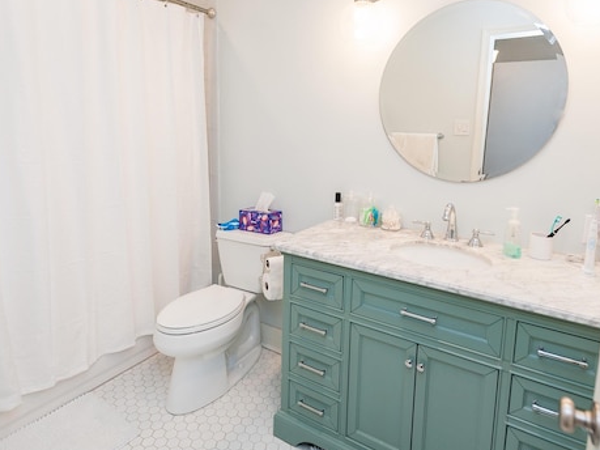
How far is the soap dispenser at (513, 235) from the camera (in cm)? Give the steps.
Opposite edges: (513, 207), (512, 258)
True size ≈ 20.1 cm
Size in the image = √((513 − 512)² + (258 − 207)²) = 51 px
Focal length ≈ 400 px
Depth = focal length × true size ÷ size in the image = 400 × 20.1 ÷ 51 = 157.6 cm
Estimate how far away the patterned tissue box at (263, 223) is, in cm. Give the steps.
Opposite edges: (238, 220), (282, 223)
True size ≈ 25.7 cm
Size in the image = √((282 − 238)² + (223 − 220)²) = 44 px
Depth = focal length × true size ÷ size in the image = 400 × 25.7 ÷ 44 = 233.6 cm
